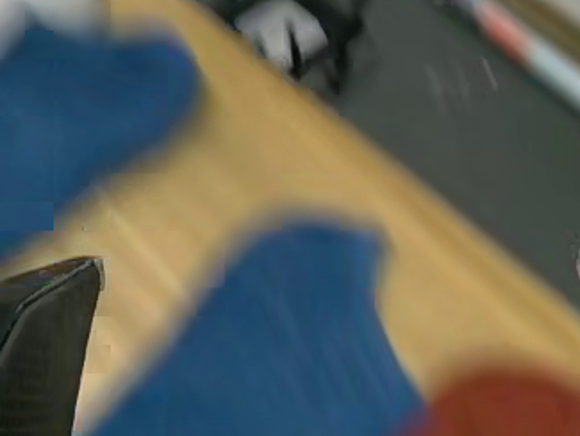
Prompt: Can you tell how far the spot at pixel [311, 311] is from the camera?
Response: Approx. 25.7 cm

Prompt: how far away is the spot at pixel [377, 360] from the camera in this shot
Response: Approx. 24.9 cm

Prompt: Can you measure the spot at pixel [200, 145] to the spot at pixel [154, 161]?
Response: Approx. 2.1 cm

Prompt: Which is more close to camera, the spot at pixel [16, 61] or the spot at pixel [175, 417]?
Response: The spot at pixel [175, 417]

Prompt: Tell me how far into the scene the spot at pixel [200, 145] sits, measured from the camera.
Response: Approx. 30.0 cm

Prompt: Say the depth of the spot at pixel [154, 161].
Response: Approx. 29.2 cm

Prompt: what is distance of the spot at pixel [181, 186] to the camera
Response: Approx. 29.0 cm

Prompt: What is the distance between the spot at pixel [181, 186] and the spot at pixel [311, 311], measured point to point?
Response: Approx. 7.8 cm

